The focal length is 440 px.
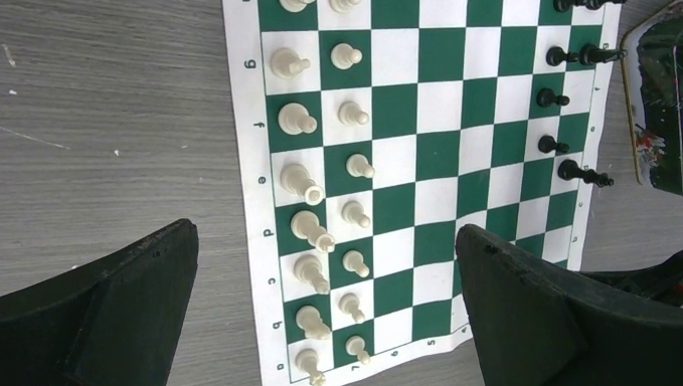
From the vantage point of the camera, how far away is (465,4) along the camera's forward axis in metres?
0.30

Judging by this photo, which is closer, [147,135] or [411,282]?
[147,135]

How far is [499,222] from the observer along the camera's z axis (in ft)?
1.26

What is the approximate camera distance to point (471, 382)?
1.438ft

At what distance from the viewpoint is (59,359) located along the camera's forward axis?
2.91 inches

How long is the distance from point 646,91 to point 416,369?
0.32 metres

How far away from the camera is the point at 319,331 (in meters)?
0.30

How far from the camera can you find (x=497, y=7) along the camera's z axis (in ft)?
1.03

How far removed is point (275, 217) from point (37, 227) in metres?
0.14

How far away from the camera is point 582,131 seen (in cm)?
39.4

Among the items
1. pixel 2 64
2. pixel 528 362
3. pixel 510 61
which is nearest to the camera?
pixel 528 362

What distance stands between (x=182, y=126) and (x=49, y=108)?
6.7cm

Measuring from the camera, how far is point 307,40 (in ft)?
0.87

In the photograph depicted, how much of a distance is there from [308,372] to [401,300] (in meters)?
0.09

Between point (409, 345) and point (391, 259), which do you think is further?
point (409, 345)

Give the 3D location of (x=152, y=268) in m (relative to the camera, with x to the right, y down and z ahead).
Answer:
(-0.049, 0.020, 0.111)

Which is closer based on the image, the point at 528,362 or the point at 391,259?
the point at 528,362

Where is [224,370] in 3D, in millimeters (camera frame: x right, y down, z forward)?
(-84, 128, 314)

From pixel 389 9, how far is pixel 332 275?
0.629ft

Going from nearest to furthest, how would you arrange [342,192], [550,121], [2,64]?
[2,64]
[342,192]
[550,121]

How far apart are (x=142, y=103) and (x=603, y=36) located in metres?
0.37

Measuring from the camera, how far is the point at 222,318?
11.84 inches

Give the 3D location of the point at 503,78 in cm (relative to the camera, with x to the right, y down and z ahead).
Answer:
(12.6, -8.9, 33.8)
